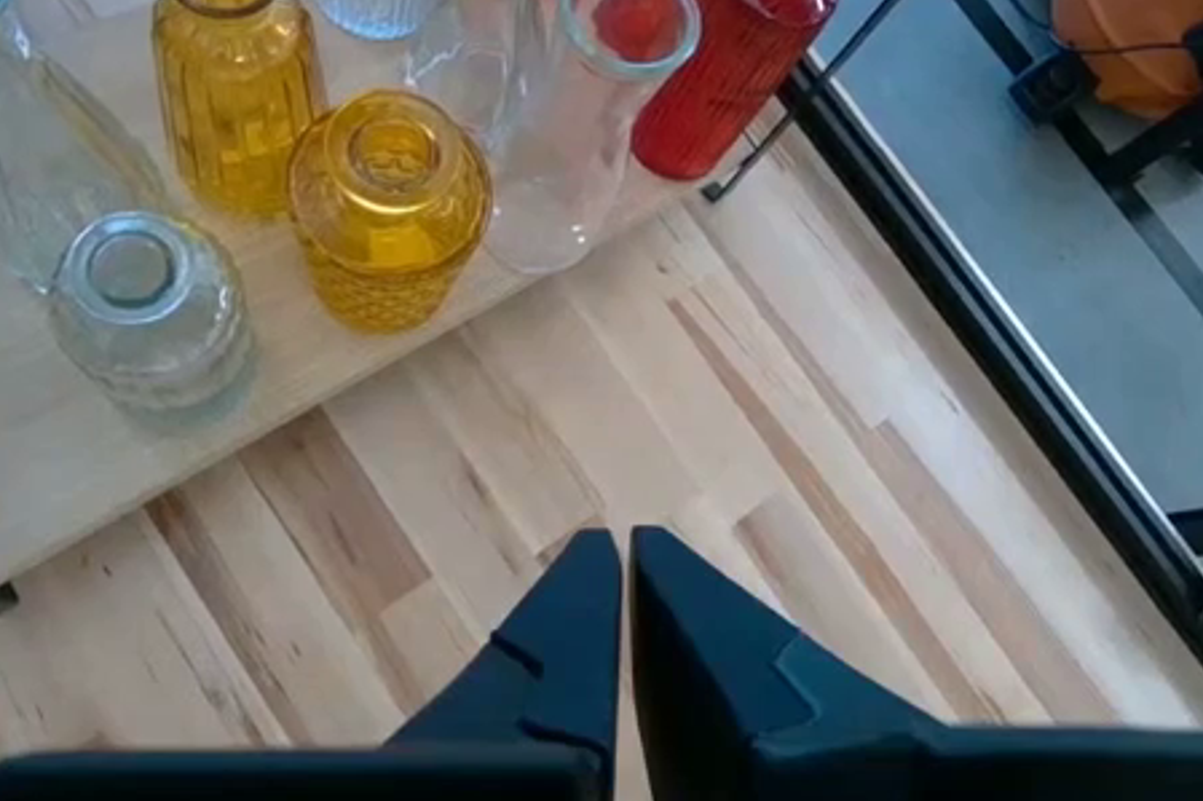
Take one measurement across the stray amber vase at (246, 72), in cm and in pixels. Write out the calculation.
True size ≈ 5.7 cm
Endpoints: (159, 85), (318, 62)
Size in pixels = √((318 − 159)² + (85 − 62)²) = 161 px
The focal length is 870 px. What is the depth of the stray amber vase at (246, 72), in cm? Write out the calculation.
Depth = focal length × true size / size in pixels = 870 × 5.7 / 161 = 30.8 cm
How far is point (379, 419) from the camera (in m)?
0.411
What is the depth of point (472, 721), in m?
0.061
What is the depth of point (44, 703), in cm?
35.0
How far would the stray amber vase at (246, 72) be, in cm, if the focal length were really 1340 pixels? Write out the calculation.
Depth = focal length × true size / size in pixels = 1340 × 5.7 / 161 = 47.4 cm
